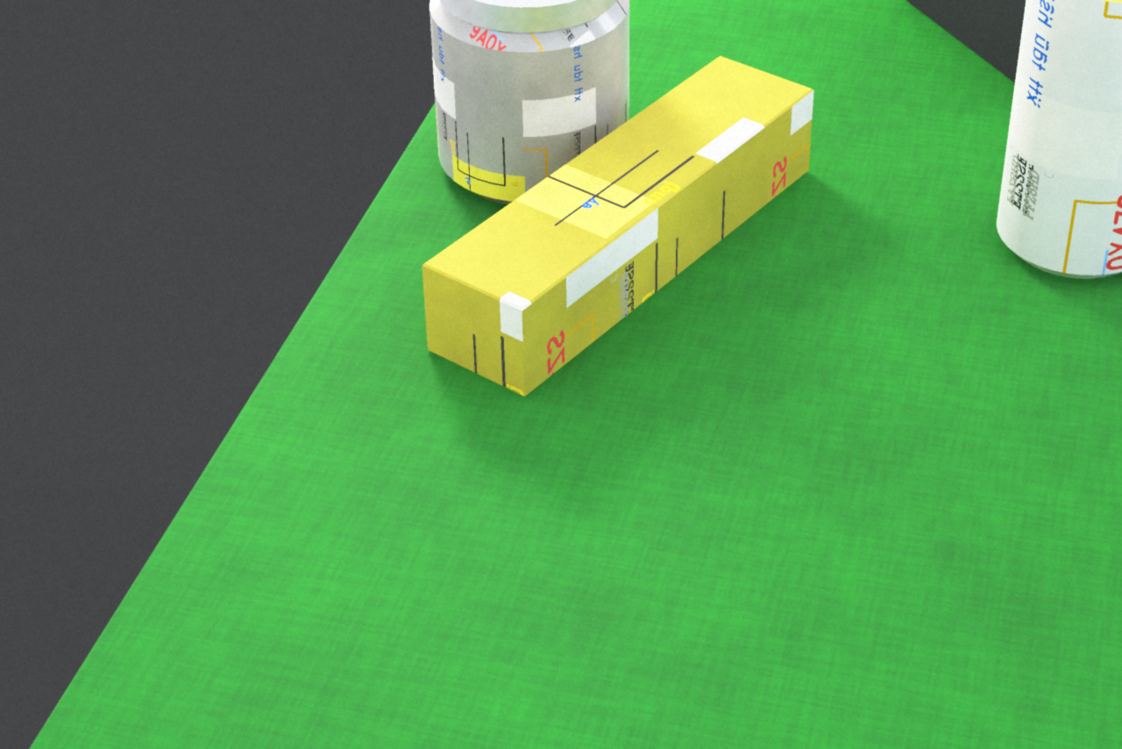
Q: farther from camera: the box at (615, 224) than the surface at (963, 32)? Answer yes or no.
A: no
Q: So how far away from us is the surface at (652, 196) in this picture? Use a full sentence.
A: Seen from the camera, the surface at (652, 196) lies at a depth of 81.2 cm.
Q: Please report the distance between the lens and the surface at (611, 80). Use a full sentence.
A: The surface at (611, 80) is at a depth of 85.7 cm.
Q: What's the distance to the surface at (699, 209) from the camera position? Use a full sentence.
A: Seen from the camera, the surface at (699, 209) lies at a depth of 83.4 cm.
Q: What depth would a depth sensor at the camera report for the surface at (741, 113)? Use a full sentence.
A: Along the camera's viewing axis, the surface at (741, 113) is 85.9 cm out.
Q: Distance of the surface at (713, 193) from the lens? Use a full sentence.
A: Looking through the camera, the surface at (713, 193) is about 83.9 cm away.
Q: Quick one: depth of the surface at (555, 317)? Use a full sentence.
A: The distance from the camera to the surface at (555, 317) is 77.7 cm.
